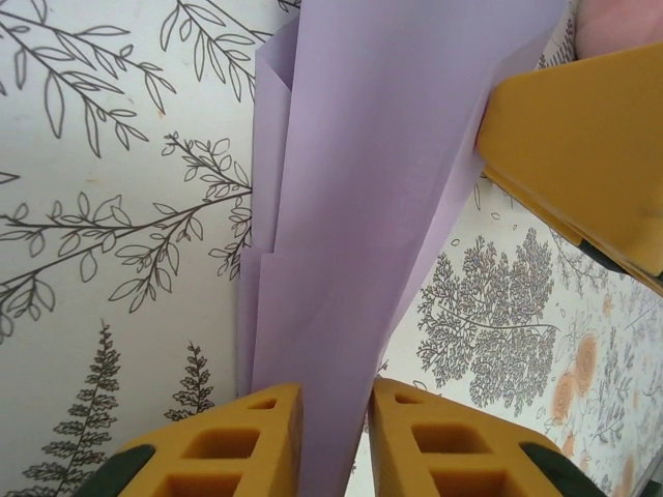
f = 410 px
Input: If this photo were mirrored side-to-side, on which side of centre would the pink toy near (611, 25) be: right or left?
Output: left
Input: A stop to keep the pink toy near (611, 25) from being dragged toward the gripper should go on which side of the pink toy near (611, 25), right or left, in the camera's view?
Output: left
